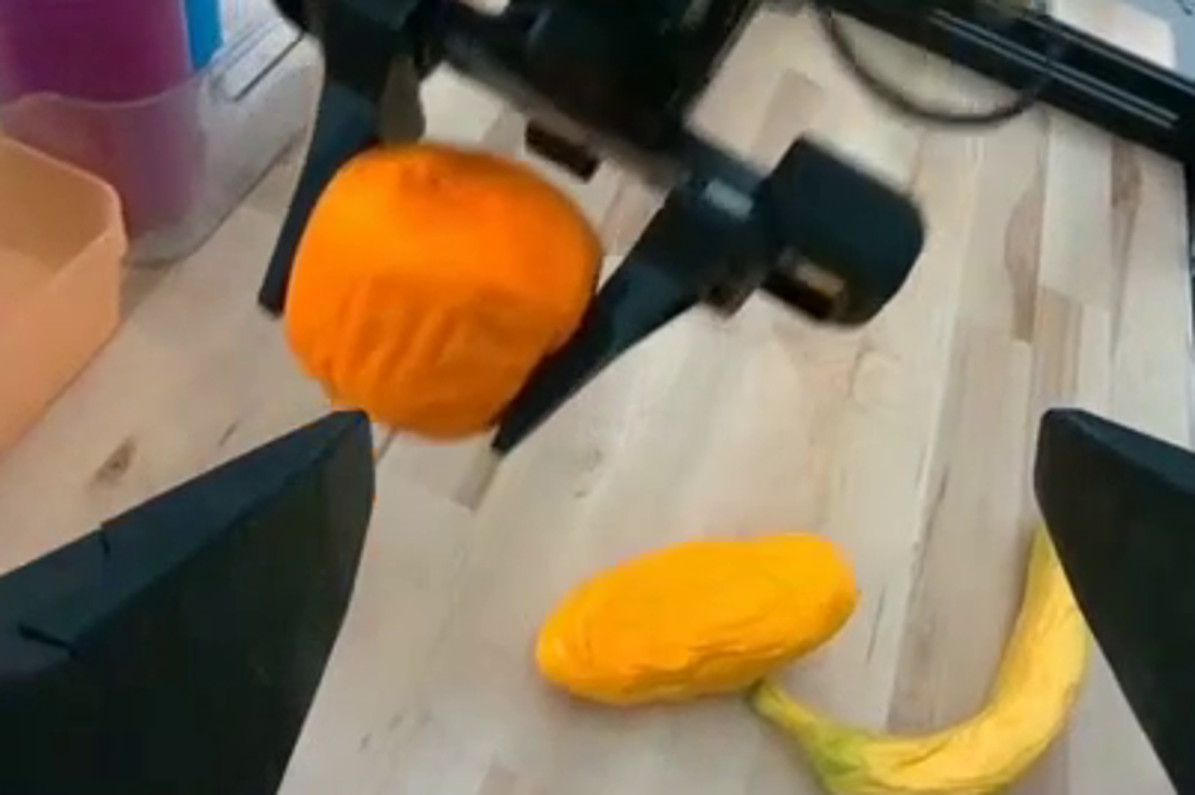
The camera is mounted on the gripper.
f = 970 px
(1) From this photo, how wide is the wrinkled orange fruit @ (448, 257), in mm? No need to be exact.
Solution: about 63mm
